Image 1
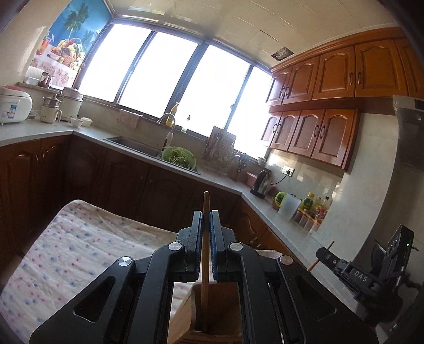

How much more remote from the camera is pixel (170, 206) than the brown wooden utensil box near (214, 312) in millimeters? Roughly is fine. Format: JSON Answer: {"answer_mm": 1034}
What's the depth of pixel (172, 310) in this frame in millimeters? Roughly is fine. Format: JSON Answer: {"answer_mm": 226}
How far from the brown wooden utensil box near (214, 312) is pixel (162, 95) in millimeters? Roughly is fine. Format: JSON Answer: {"answer_mm": 1914}
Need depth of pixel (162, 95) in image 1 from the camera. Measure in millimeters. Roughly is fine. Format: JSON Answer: {"answer_mm": 1671}
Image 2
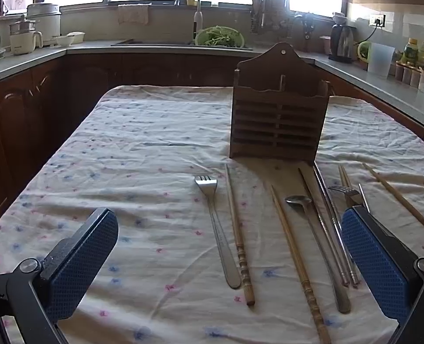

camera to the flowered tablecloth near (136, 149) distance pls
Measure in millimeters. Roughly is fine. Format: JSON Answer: {"answer_mm": 434}
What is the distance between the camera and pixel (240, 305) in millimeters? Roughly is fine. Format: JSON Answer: {"answer_mm": 213}
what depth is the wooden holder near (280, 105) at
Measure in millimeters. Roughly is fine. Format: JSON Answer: {"answer_mm": 382}
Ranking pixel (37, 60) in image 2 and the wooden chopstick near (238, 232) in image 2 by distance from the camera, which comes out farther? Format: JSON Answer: {"answer": "pixel (37, 60) in image 2"}
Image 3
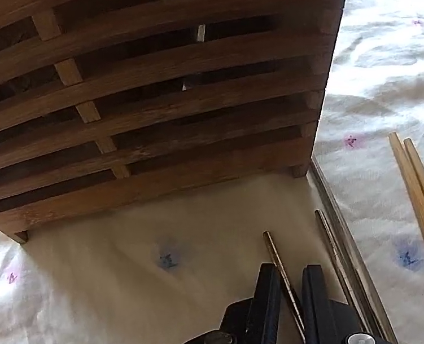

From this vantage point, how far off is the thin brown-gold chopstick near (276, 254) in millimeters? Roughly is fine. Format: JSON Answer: {"answer_mm": 127}
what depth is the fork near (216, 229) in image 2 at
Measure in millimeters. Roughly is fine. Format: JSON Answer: {"answer_mm": 294}
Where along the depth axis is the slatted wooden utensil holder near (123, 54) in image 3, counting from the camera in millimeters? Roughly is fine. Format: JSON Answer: {"answer_mm": 84}
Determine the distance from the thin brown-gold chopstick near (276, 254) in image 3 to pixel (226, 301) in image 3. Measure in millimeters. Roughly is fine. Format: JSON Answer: {"answer_mm": 26}
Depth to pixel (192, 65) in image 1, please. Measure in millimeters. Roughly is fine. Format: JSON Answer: {"answer_mm": 1616}
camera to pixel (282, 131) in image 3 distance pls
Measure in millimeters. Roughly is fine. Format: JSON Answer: {"answer_mm": 124}
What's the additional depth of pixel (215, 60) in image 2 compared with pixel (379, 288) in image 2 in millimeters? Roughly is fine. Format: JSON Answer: {"answer_mm": 1265}
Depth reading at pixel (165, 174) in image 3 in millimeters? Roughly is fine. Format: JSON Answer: {"answer_mm": 128}
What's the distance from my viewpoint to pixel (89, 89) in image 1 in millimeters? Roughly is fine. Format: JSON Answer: {"answer_mm": 1448}
